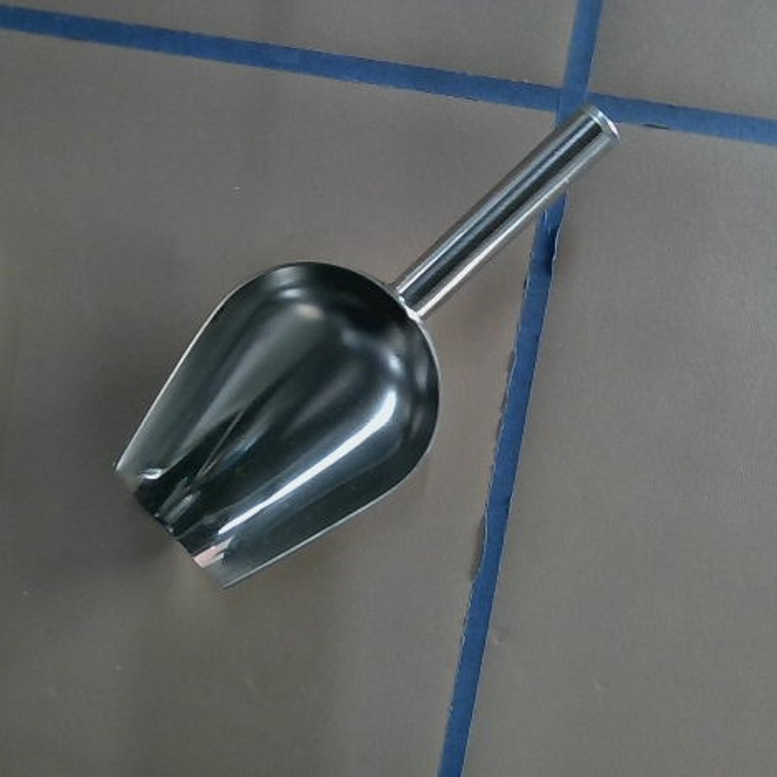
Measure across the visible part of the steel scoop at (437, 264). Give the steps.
Real span: about 23.6 cm
Edge pixels: (170, 532), (594, 108)
Span in pixels = sqrt((594 - 170)^2 + (532 - 108)^2) = 600 px
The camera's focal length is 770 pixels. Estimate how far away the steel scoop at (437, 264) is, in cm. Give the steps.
Distance = focal length * real span / span in pixels = 770 * 23.6 / 600 = 30.3 cm
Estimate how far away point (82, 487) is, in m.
0.339
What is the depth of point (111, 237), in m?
0.331
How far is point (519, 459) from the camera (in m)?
0.328
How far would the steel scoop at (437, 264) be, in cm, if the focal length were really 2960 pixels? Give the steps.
Distance = focal length * real span / span in pixels = 2960 * 23.6 / 600 = 116.4 cm
